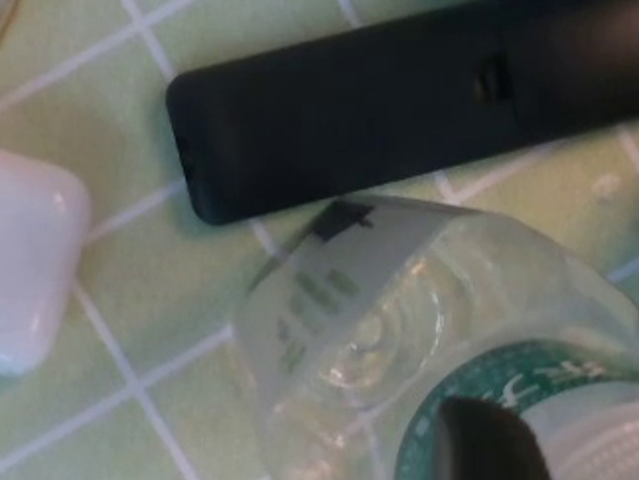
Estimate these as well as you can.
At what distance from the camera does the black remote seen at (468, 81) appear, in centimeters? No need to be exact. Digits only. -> 30
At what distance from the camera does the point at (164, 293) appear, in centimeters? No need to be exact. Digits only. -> 31
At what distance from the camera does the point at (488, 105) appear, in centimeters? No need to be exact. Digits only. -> 30
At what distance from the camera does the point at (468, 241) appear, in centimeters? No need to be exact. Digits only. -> 19
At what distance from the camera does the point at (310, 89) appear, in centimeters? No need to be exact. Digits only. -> 29
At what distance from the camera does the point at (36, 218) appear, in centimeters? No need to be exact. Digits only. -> 28
